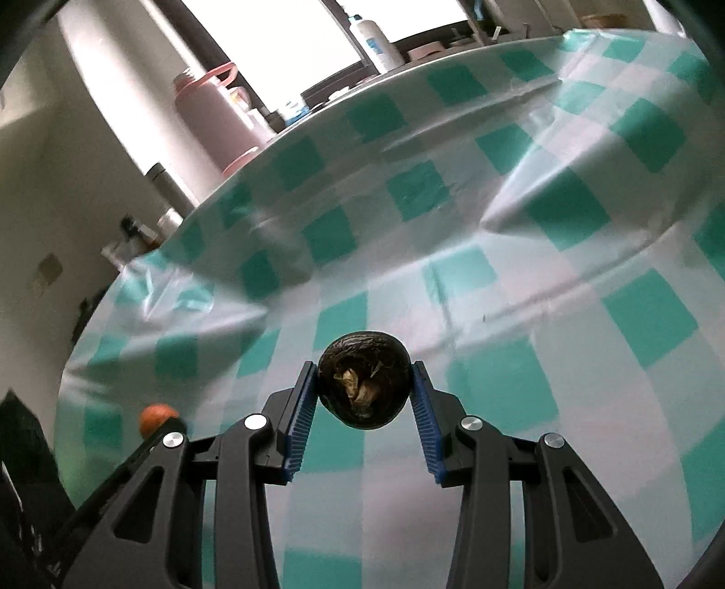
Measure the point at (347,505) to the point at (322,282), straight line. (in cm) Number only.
23.3

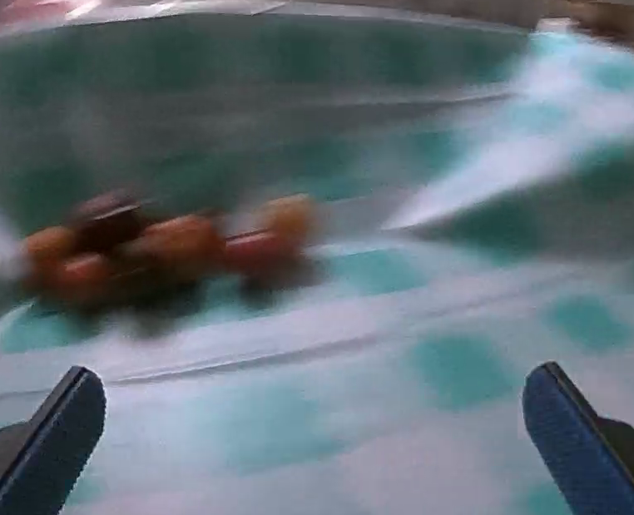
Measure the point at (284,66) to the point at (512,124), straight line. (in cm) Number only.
21.3

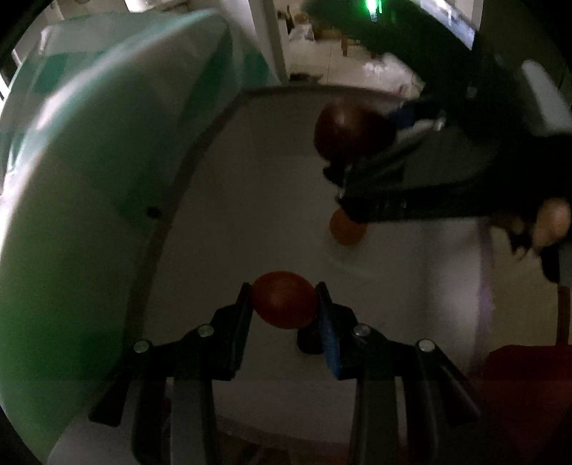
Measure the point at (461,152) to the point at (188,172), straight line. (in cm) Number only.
18.3

